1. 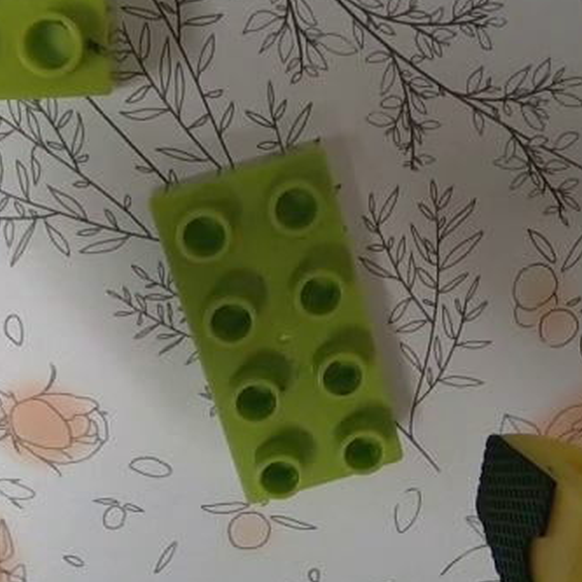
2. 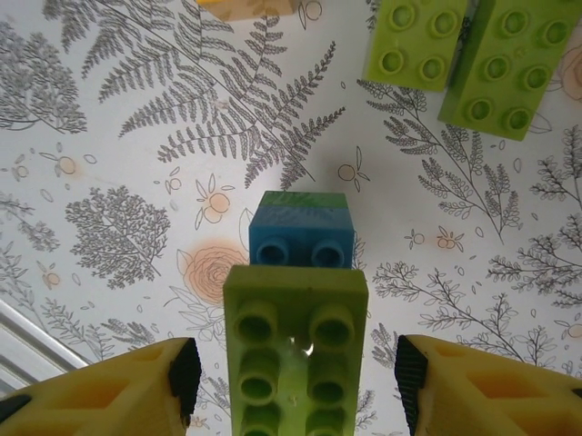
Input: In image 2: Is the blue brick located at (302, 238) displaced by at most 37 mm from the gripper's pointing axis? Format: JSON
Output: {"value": true}
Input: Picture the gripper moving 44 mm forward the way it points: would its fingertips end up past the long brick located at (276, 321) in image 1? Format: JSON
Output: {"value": true}
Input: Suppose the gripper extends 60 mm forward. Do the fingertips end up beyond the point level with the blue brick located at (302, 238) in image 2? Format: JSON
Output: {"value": true}
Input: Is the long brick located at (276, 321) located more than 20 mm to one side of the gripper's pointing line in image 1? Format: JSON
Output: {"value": false}
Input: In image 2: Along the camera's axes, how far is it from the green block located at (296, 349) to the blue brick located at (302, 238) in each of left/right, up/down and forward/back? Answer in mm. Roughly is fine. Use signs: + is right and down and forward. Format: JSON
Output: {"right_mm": 2, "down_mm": -26, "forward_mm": 21}
